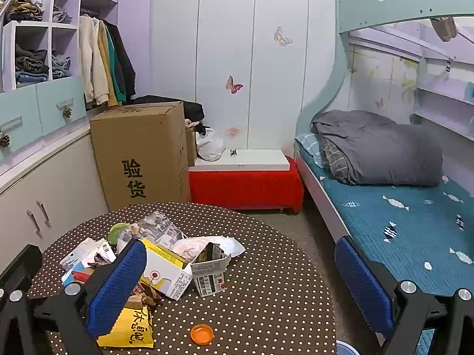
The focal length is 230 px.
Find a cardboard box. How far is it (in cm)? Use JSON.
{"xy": [192, 150], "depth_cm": 151.0}
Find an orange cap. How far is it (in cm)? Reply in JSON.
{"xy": [202, 333], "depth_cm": 25.9}
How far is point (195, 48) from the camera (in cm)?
151.2
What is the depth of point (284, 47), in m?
1.542
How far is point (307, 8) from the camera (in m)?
1.412
